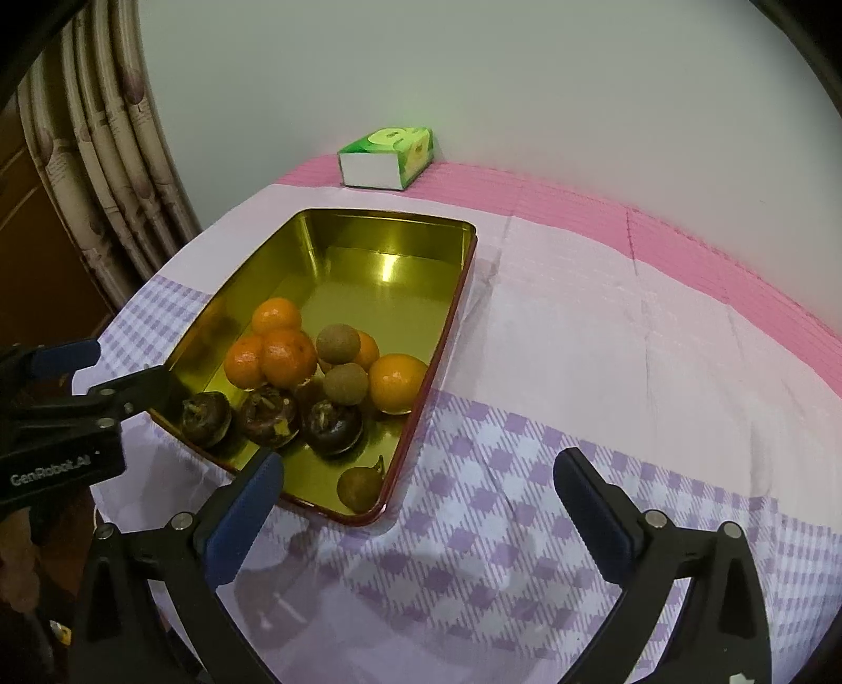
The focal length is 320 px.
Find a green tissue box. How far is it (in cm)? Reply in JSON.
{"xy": [390, 158], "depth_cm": 36.2}
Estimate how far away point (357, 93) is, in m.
0.407
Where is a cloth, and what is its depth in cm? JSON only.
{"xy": [606, 333], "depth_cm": 23.6}
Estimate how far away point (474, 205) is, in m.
0.367
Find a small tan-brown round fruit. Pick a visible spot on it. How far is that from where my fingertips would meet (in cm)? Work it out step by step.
Where the fingertips would meet: pixel (421, 445), depth ≈ 12.9 cm
Small tan-brown round fruit: pixel (337, 343), depth ≈ 17.4 cm
Forward = object depth - fingertip depth = 17.4 - 12.9 = 4.5 cm
Right of the fingertips ≈ -4.6 cm
Down from the fingertips ≈ -4.4 cm
Distance = √(forward² + right² + down²) = √(4.5² + (-4.6)² + (-4.4)²) = 7.8 cm
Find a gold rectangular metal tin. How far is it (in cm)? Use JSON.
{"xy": [387, 274], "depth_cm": 28.3}
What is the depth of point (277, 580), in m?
0.139
